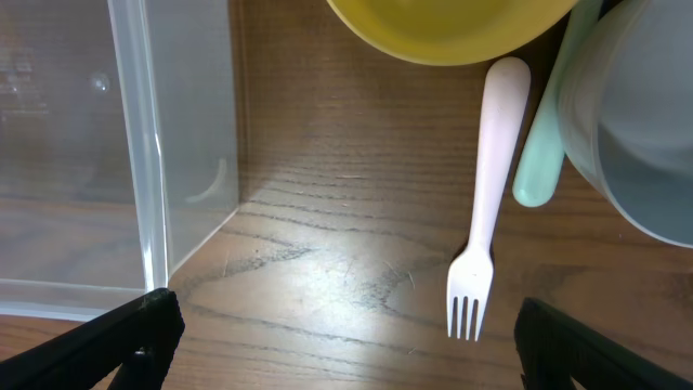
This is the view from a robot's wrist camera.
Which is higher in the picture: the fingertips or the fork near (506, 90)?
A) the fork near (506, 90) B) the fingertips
A
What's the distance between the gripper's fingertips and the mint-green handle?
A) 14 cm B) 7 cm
A
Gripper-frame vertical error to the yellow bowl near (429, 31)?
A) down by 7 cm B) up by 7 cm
B
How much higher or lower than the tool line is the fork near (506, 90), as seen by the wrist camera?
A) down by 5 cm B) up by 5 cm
B
